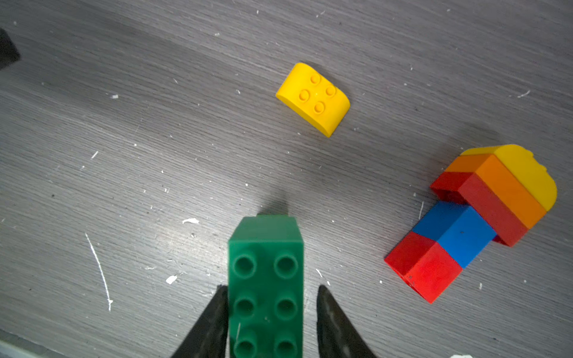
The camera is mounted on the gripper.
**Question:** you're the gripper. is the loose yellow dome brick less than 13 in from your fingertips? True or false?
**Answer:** true

